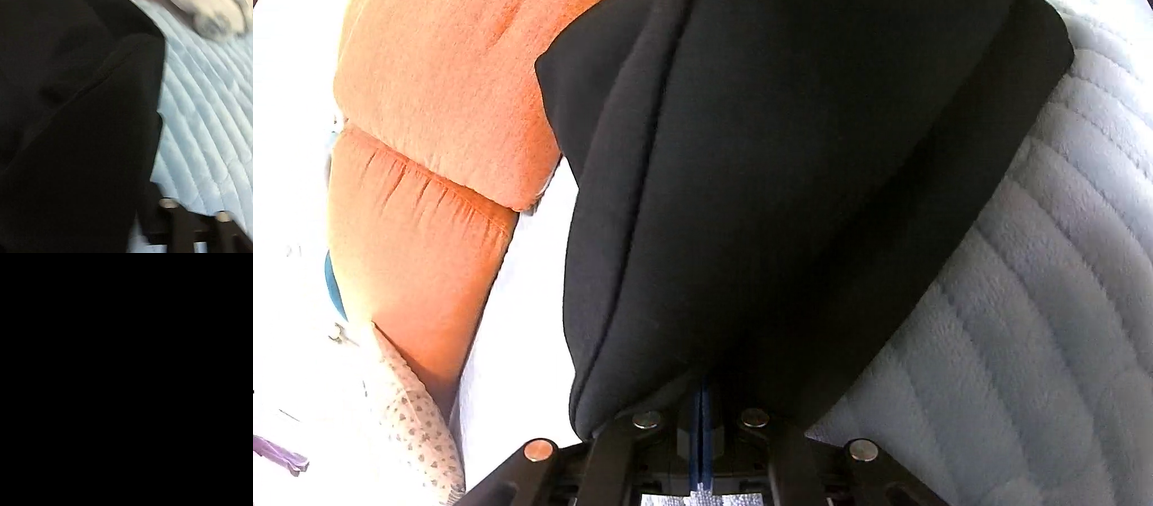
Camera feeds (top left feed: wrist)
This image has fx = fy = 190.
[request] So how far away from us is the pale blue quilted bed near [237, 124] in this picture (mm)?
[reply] 156
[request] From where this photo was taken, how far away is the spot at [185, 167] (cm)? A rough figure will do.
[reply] 14
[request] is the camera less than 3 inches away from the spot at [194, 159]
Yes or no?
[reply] no
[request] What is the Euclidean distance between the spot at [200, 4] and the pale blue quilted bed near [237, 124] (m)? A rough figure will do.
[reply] 0.13
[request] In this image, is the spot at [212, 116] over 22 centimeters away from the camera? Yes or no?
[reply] no
